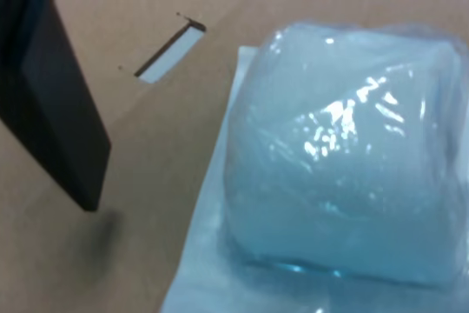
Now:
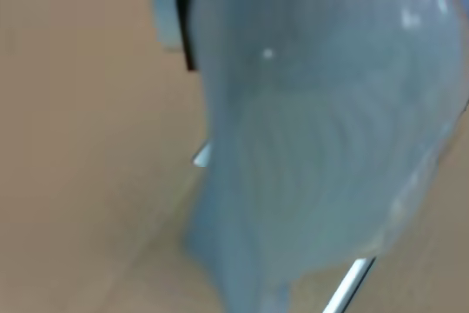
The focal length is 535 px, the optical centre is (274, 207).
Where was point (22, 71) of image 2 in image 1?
out of view
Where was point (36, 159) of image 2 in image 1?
out of view
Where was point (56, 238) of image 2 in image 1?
out of view
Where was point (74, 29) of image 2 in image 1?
out of view
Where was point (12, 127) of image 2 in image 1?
out of view
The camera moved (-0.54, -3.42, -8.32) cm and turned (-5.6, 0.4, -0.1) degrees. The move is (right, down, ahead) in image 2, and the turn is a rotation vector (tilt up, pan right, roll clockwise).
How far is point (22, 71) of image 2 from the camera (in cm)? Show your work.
In image 1: out of view, so can't triangulate
Depth by eye: about 26.2 cm
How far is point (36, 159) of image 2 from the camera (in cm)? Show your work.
In image 1: out of view, so can't triangulate
Depth by eye: about 24.2 cm
